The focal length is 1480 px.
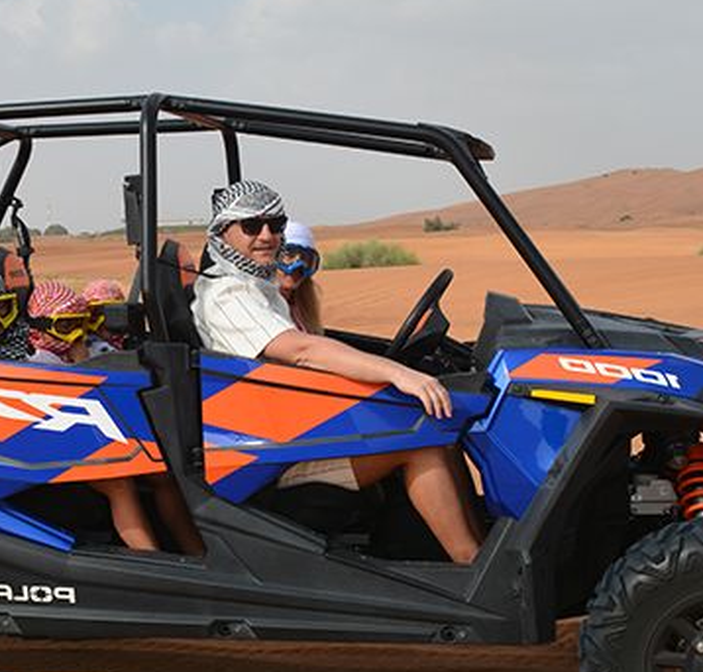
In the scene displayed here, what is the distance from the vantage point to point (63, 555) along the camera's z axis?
4.38 meters

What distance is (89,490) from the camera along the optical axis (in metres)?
4.61

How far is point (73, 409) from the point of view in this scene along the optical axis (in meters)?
4.30

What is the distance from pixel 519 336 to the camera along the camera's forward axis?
4.41 metres

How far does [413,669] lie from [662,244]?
33095 millimetres

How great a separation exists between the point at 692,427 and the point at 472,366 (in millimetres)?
926

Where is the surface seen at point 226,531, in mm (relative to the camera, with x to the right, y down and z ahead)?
(-365, 571, 4298)

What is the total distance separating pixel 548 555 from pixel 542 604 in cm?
14

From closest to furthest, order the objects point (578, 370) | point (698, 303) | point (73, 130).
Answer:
point (578, 370), point (73, 130), point (698, 303)

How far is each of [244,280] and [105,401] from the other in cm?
56

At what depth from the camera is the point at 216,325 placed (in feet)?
14.5

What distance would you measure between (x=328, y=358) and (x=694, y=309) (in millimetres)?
13825

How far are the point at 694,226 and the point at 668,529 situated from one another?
5129cm

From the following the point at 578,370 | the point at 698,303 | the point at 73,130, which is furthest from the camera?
the point at 698,303

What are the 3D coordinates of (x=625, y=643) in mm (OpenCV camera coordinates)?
(753, 843, 4008)

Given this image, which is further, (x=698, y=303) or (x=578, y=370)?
(x=698, y=303)

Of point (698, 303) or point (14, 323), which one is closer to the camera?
point (14, 323)

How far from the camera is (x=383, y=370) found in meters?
4.21

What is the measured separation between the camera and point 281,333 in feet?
14.2

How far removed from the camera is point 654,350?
4.32 metres

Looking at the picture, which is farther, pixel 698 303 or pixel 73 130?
pixel 698 303

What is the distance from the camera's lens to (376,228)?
65172mm

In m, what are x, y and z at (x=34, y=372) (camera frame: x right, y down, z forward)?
(-0.92, 0.11, 4.32)
